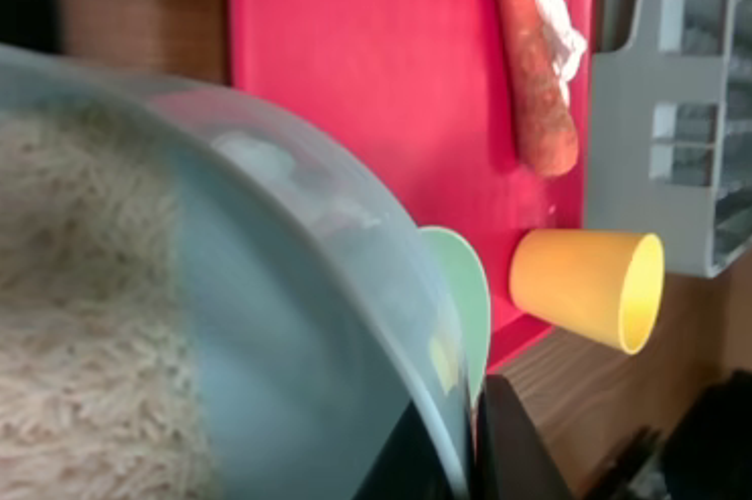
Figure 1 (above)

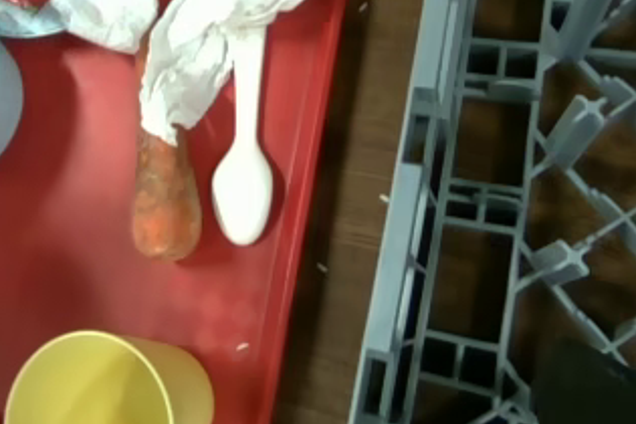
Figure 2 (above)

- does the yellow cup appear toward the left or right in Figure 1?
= right
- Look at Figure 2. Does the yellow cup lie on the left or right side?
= left
